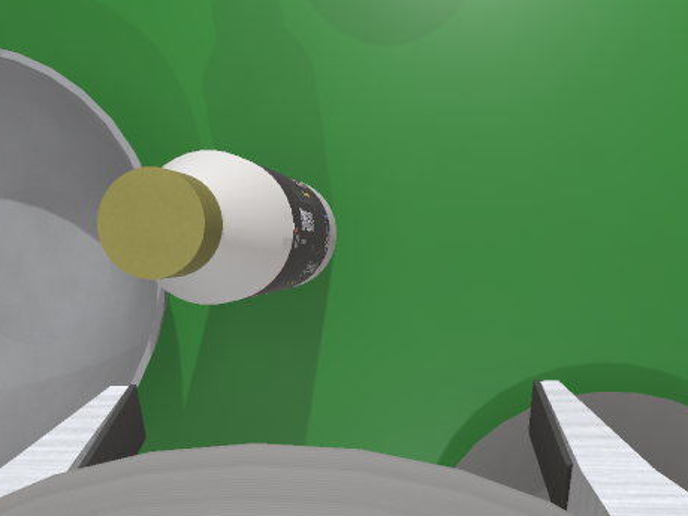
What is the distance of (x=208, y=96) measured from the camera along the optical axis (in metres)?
0.309

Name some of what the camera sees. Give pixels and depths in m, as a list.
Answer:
- bowl (11, 262): 0.324 m
- bottle (216, 228): 0.182 m

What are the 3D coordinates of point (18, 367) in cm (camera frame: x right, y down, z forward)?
(-15.4, 5.2, 32.2)

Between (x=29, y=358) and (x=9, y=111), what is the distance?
11.5 centimetres

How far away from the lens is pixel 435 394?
0.292 m

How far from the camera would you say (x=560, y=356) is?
28.2cm

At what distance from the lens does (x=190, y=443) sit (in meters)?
0.313

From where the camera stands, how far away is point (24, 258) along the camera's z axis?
323mm

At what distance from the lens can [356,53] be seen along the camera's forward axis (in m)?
0.296

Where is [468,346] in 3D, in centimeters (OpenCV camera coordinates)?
(5.6, 4.0, 28.9)

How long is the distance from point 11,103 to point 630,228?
276mm

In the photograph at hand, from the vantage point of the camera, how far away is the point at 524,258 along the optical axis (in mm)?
284

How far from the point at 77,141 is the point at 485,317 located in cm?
19.9

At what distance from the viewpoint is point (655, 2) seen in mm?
273
